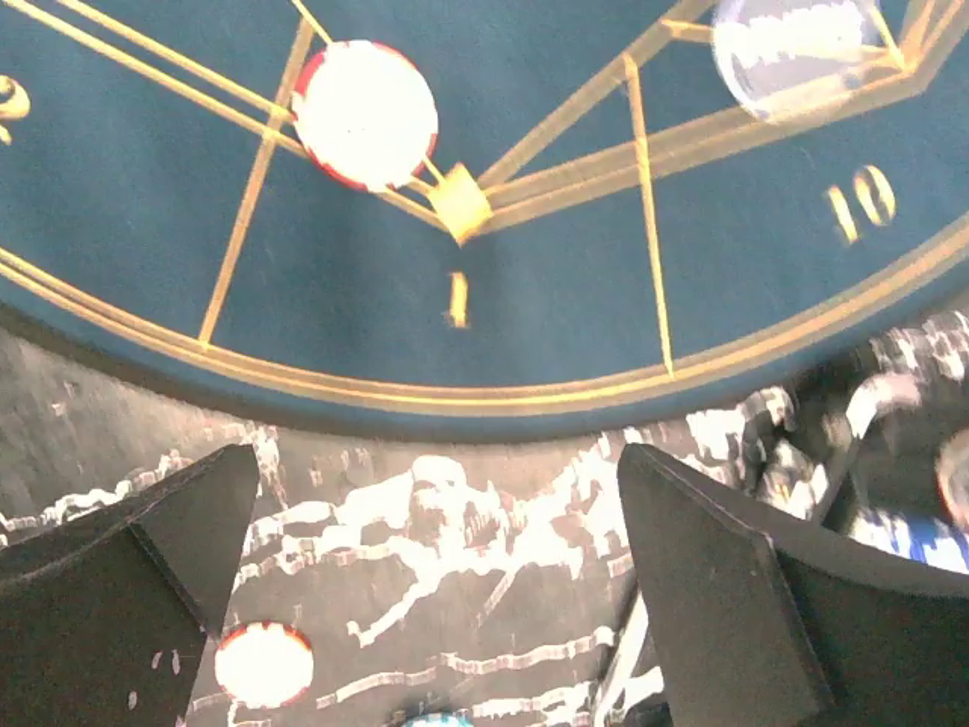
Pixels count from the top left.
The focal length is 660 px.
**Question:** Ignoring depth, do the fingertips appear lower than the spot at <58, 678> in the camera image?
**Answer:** no

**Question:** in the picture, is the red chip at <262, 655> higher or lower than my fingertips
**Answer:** lower

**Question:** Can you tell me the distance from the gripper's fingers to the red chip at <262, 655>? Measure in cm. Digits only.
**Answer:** 15.5

